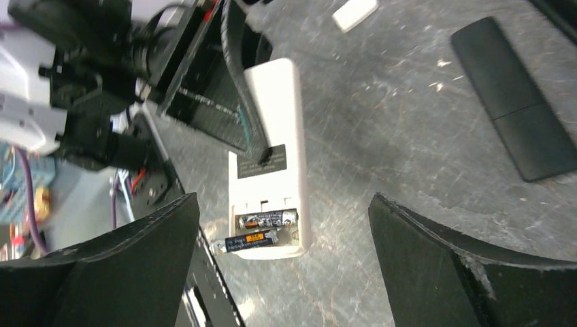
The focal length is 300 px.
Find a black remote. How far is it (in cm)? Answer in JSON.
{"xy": [514, 110], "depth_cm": 23.8}
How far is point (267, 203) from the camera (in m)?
0.185
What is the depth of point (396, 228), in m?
0.112
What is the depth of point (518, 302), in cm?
5.5
